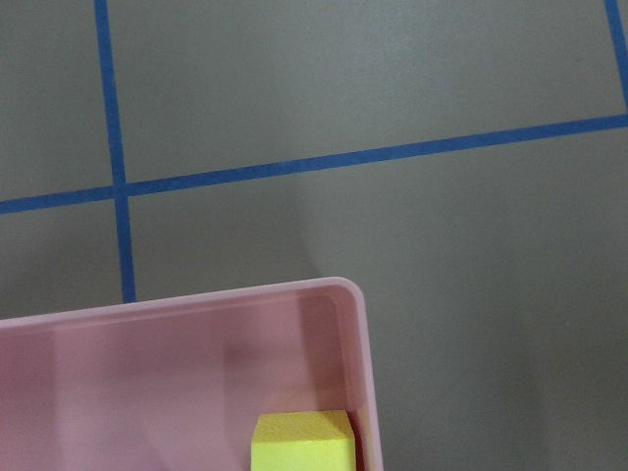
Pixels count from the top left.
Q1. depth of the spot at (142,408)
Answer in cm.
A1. Maybe 32.3 centimetres.

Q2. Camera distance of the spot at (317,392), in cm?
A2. Looks like 32.3 centimetres.

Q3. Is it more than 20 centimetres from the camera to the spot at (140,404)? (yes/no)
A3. Yes

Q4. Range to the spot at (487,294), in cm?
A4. The depth is 33.4 centimetres.

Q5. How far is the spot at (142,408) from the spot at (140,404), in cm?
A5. My estimate is 0.3 centimetres.

